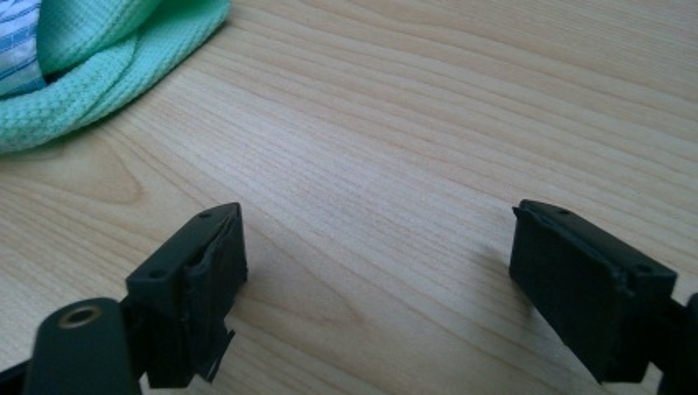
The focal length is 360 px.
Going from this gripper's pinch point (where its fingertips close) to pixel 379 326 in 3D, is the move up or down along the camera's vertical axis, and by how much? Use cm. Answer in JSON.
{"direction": "down", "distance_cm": 2.9}

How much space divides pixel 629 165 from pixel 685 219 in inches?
0.91

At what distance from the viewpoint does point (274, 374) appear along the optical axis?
93 mm

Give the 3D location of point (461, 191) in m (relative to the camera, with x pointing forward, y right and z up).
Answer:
(0.119, 0.038, 0.002)

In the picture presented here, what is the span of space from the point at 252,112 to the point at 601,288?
11.9 cm

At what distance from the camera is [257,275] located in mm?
106

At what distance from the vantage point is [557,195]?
119mm

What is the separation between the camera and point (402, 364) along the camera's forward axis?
9.4 cm

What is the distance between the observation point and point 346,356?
0.095 m

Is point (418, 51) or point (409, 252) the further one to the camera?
point (418, 51)

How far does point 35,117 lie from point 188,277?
10.0cm

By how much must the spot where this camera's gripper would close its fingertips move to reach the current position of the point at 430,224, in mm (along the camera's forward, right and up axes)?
(1, 17, -2)

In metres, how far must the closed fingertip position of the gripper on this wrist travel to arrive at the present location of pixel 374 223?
0.002

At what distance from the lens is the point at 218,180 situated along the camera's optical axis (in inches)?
4.77

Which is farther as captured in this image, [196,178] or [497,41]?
[497,41]

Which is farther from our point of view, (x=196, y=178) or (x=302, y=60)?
(x=302, y=60)

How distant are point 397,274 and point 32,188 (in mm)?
124

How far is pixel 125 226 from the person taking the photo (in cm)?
11.3

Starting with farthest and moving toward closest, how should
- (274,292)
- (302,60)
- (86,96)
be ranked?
(302,60) → (86,96) → (274,292)

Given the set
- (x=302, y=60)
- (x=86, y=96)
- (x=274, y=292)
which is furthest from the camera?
(x=302, y=60)

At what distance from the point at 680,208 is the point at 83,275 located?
0.188 meters

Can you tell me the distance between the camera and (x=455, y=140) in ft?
0.425

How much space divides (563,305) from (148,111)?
14.6 cm

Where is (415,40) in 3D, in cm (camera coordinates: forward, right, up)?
(15.5, 2.9, 6.8)

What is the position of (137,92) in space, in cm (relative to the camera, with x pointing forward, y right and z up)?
(13.5, -8.0, 4.0)

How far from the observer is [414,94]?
140mm

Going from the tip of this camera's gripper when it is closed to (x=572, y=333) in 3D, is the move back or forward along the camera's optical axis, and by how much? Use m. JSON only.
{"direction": "back", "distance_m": 0.042}
